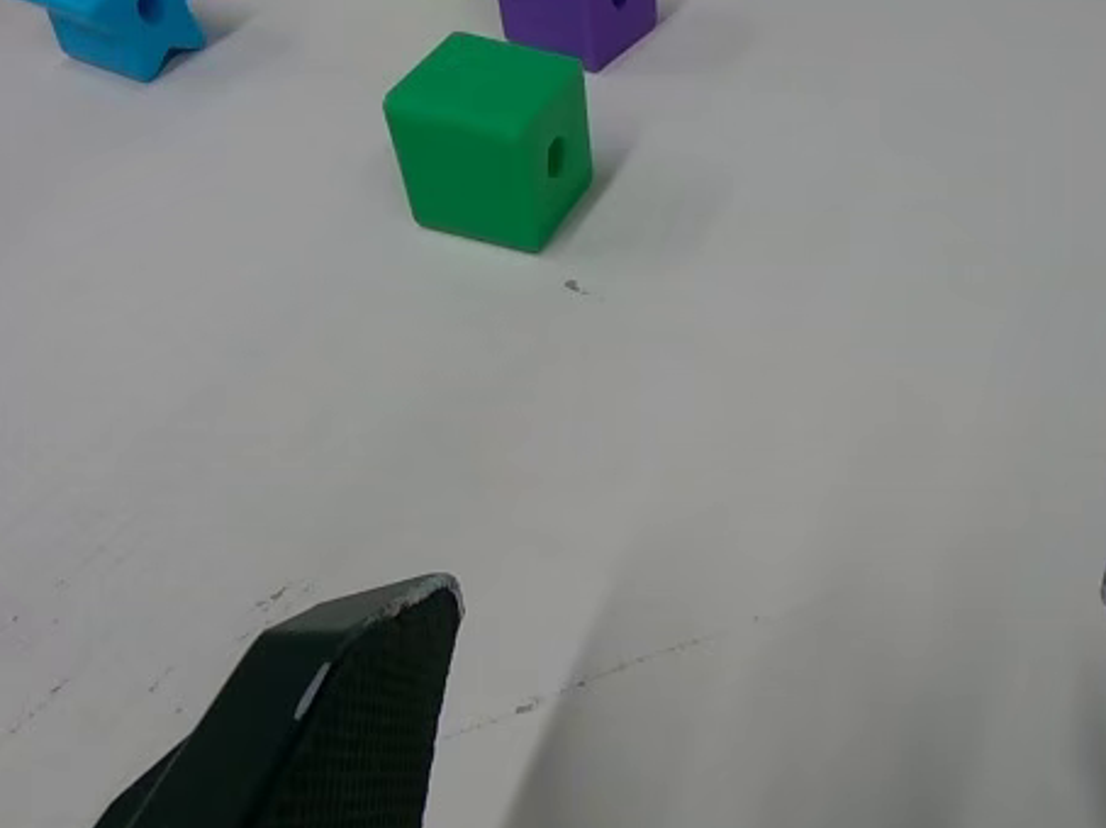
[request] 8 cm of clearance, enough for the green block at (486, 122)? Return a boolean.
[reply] True
